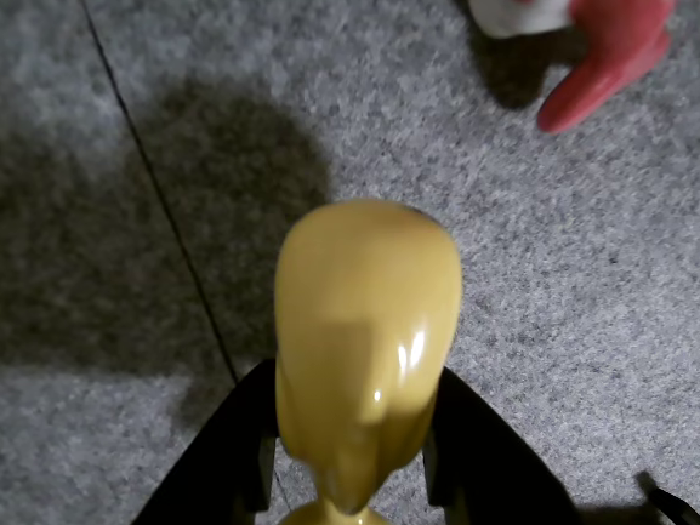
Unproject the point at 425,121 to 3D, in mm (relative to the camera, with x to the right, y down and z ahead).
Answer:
(29, -54, 115)

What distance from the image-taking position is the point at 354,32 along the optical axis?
0.102 meters

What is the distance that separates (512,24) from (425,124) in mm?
38

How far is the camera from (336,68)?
105 millimetres

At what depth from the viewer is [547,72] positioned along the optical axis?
0.111 metres

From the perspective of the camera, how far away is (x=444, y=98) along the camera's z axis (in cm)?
11.2

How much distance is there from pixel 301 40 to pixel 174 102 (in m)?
0.051

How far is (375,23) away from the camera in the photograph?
101mm

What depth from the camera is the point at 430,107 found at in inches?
4.45

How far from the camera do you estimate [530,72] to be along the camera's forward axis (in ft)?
0.362

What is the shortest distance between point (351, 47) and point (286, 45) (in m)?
0.023

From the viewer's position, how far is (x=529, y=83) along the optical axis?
0.112m

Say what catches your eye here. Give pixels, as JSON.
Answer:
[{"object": "glossy egg sushi", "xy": [368, 313]}, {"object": "shrimp sushi", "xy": [592, 16]}]

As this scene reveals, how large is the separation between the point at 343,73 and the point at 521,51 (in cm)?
6.4

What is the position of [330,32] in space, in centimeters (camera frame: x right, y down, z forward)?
(-0.7, -8.1, 10.1)
